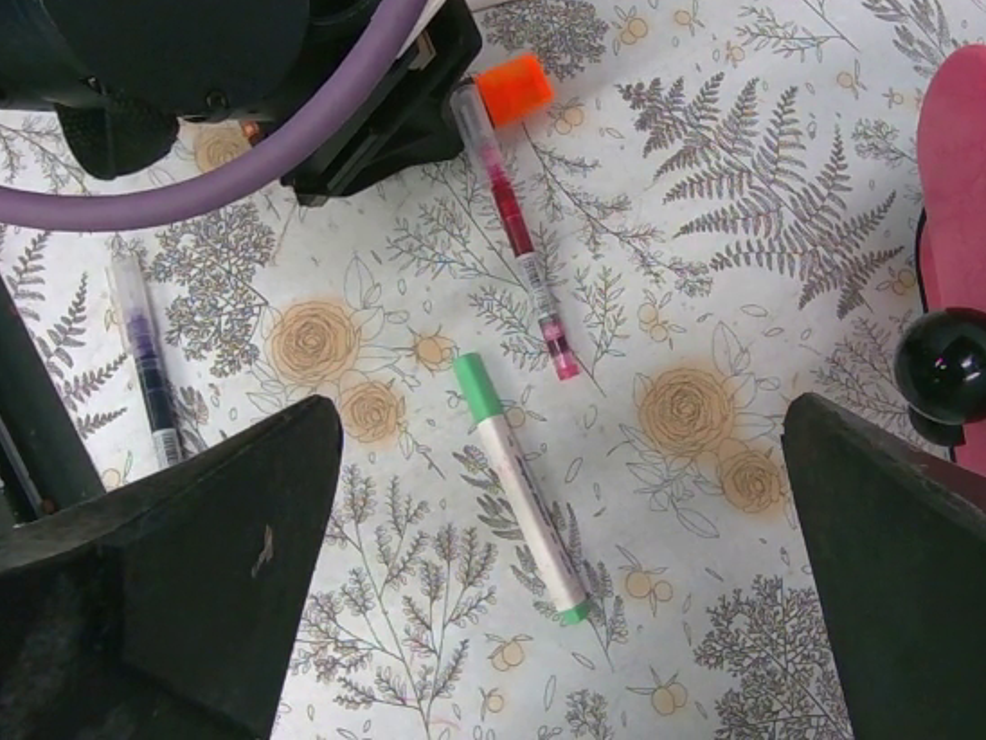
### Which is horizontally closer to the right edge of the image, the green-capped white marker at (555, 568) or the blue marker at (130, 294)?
the green-capped white marker

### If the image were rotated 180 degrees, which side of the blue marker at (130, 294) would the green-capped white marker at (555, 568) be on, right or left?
left

